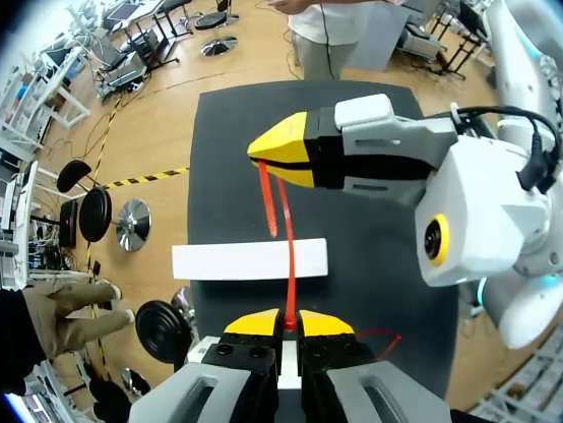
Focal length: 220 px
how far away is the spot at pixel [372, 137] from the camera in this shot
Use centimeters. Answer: 10cm
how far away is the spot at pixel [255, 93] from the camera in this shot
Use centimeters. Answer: 55cm
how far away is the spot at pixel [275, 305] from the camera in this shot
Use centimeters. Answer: 44cm
